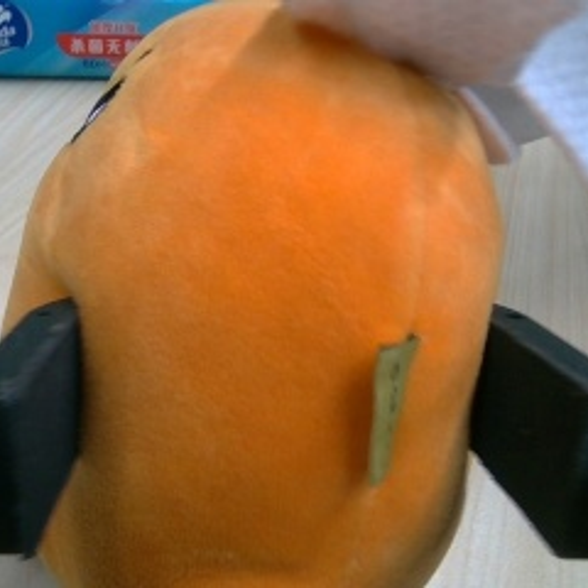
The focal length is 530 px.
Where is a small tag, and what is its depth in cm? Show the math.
Location: (393, 407)
Opposite edges: (367, 480), (399, 341)
Apparent size = sqrt((399 - 367)^2 + (480 - 341)^2) = 143 px
Physical size ≈ 2.1 cm
Depth = focal length * physical size / apparent size = 530 * 2.1 / 143 = 7.8 cm
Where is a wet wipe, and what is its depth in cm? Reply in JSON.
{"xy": [562, 62], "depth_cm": 10.2}
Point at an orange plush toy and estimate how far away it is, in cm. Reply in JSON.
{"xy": [256, 305], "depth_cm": 7.2}
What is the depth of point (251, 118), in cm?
7.6
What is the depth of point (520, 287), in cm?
23.3
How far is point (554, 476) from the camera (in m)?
0.072
